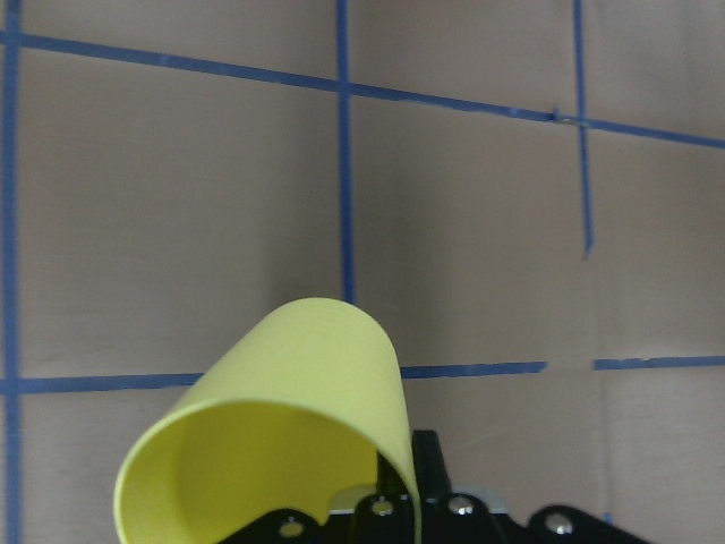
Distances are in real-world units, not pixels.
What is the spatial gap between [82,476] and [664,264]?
55.6 cm

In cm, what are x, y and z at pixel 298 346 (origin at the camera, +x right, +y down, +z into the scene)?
(-2.1, 2.3, 16.4)

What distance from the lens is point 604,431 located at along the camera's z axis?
502 mm

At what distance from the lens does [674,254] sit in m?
0.547

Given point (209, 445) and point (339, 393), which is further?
point (209, 445)

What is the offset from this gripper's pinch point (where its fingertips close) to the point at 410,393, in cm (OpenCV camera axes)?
(2.6, 4.4, 28.4)

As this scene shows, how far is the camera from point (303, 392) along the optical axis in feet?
0.446

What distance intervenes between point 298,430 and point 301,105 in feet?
0.992

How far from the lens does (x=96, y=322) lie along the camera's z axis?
0.373 meters

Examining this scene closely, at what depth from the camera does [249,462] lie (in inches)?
7.55

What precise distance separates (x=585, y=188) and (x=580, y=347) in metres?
0.155

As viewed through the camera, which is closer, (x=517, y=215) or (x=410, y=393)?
(x=410, y=393)

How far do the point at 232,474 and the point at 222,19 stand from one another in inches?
14.29

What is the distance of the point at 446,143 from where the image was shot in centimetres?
47.2

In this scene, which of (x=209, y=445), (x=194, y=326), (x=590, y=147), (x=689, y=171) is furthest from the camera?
(x=689, y=171)

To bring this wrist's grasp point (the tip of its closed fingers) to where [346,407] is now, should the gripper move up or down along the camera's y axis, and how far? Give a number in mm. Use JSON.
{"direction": "up", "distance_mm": 23}

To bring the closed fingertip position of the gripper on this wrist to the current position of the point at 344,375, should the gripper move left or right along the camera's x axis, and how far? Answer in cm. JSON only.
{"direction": "left", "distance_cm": 1.9}

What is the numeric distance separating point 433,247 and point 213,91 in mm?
220

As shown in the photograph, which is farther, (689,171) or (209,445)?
(689,171)

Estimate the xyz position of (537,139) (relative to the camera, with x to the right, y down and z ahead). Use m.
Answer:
(0.165, -0.129, 0.504)

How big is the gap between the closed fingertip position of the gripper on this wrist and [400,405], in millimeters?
17

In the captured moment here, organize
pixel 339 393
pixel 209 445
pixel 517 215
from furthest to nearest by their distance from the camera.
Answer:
1. pixel 517 215
2. pixel 209 445
3. pixel 339 393

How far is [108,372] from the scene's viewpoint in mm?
373

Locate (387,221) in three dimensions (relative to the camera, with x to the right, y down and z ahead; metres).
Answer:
(0.019, -0.045, 0.449)

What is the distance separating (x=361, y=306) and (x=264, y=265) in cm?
8.7

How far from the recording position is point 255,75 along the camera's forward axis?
16.59 inches

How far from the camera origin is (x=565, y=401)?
49.1cm
